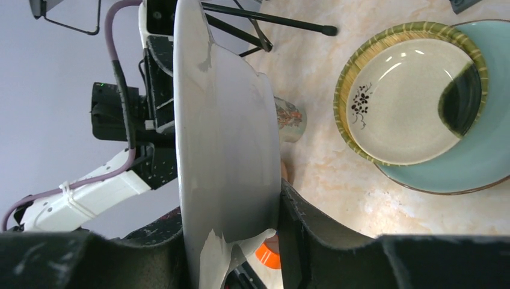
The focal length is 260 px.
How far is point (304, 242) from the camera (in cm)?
6.9
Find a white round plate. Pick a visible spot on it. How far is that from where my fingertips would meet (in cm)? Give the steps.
Where the fingertips would meet: at (248, 182), depth: about 14.9 cm
White round plate: at (406, 78), depth: about 32.5 cm
Ahead = object depth - fingertip depth = 32.5 - 14.9 = 17.6 cm
Right of the fingertips: about 19.5 cm
Down from the fingertips: about -10.6 cm
Distance = sqrt(ahead^2 + right^2 + down^2) = sqrt(17.6^2 + 19.5^2 + (-10.6)^2) = 28.3 cm
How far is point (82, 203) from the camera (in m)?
0.37
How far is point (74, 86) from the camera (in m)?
0.66
